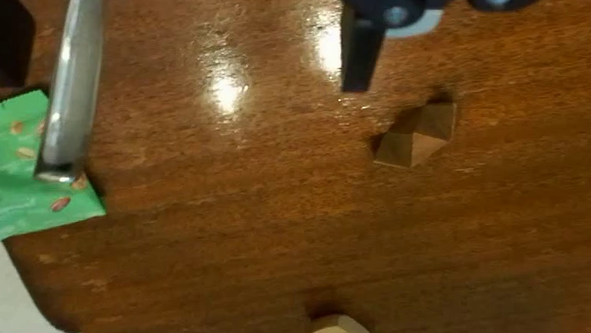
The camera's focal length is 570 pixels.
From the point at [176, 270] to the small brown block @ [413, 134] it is 199 mm.
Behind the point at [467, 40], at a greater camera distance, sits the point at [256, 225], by 55 mm.
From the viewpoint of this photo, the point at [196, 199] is 398 mm away.
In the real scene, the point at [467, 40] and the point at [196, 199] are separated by 208 mm, point to point.
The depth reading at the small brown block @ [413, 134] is 365 mm.
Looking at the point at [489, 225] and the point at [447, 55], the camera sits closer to the point at [447, 55].
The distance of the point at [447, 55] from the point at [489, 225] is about 142 mm.
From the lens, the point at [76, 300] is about 432 mm away.
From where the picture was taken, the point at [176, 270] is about 427 mm away.
